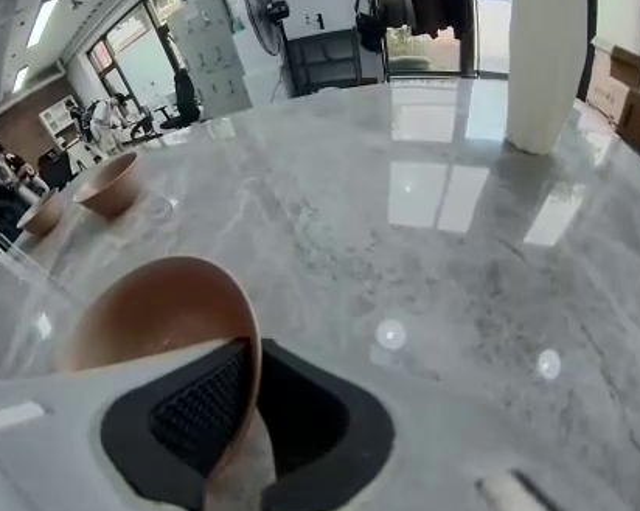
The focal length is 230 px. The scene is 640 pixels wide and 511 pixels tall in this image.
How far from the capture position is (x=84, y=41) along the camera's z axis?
1.889m

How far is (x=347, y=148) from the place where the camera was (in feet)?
0.842

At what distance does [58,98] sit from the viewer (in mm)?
2446

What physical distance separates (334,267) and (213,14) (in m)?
3.213

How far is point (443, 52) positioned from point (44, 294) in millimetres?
3609

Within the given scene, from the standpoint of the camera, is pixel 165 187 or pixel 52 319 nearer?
pixel 52 319

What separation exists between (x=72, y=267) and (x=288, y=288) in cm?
28.7

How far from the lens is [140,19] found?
1.978 m

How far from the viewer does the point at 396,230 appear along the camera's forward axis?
0.176 meters

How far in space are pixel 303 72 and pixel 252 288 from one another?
10.068ft

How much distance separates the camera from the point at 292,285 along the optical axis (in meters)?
0.159

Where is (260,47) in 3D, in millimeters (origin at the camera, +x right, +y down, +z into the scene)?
(-517, -2225, 1894)

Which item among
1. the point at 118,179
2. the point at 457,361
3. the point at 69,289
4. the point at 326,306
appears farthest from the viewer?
the point at 118,179

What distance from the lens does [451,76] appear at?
234.0cm

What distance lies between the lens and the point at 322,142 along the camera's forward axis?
273 mm

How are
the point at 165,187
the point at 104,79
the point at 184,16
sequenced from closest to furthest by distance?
the point at 165,187
the point at 184,16
the point at 104,79

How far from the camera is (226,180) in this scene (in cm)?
25.2

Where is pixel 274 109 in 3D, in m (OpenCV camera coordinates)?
(-0.075, -0.274, 0.386)

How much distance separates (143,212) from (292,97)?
2744mm

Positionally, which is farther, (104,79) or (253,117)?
(104,79)

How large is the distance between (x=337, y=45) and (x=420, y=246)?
2.895 metres

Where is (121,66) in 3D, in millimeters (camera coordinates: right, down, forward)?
(-3736, -3785, 2655)

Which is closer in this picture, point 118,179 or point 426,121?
point 118,179
